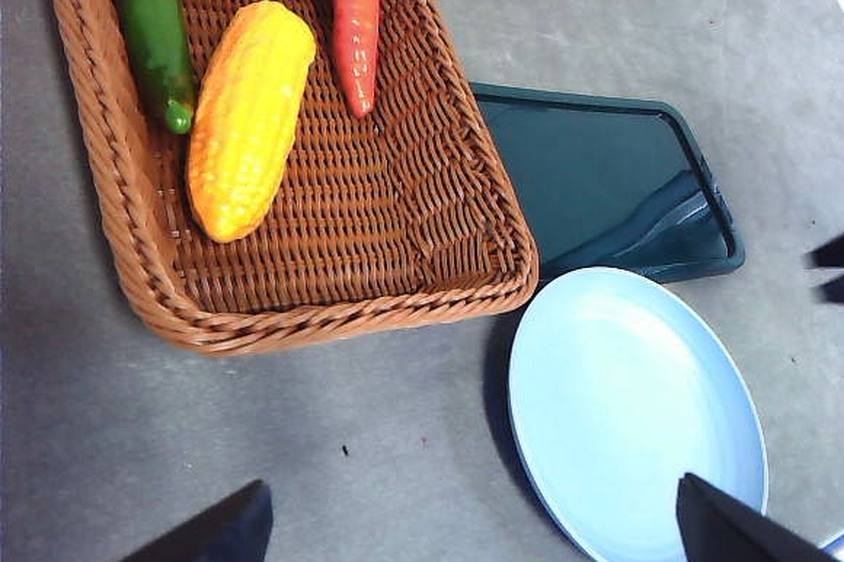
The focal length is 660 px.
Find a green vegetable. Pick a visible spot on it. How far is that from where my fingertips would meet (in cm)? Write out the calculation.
Where the fingertips would meet: pixel (481, 494), depth ≈ 12.3 cm
Green vegetable: pixel (157, 51), depth ≈ 31.8 cm
Ahead = object depth − fingertip depth = 31.8 − 12.3 = 19.5 cm
Right of the fingertips ≈ -15.3 cm
Down from the fingertips ≈ -16.6 cm
Straight-line distance = √(ahead² + right² + down²) = √(19.5² + (-15.3)² + (-16.6)²) = 29.8 cm
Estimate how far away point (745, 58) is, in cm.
73.1
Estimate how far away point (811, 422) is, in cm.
52.8
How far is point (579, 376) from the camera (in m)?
0.420
